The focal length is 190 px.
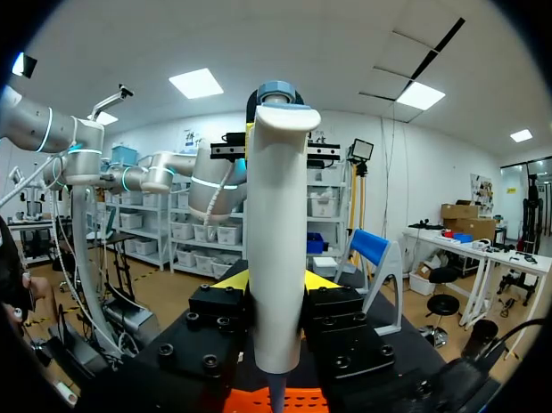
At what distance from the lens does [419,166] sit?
2.510 metres

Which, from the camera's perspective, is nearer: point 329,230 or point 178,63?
point 178,63

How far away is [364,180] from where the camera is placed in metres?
2.266

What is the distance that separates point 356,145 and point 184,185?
8.279ft

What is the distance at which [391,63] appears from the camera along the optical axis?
4.198 ft

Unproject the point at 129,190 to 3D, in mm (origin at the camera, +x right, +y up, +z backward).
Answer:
(-708, 76, -706)

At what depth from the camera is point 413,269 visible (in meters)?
2.404

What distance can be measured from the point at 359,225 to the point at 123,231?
390.3cm

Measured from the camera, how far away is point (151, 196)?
240.3 cm

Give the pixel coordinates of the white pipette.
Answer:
(276,236)

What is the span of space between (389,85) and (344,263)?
2.359 metres

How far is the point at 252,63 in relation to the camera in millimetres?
1642

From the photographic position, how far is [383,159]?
257.1cm

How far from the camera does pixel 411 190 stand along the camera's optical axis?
2528 millimetres

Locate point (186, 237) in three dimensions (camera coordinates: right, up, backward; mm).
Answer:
(-1219, -424, -2349)

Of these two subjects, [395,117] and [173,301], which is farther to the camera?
[395,117]

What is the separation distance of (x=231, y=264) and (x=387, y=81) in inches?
122.58
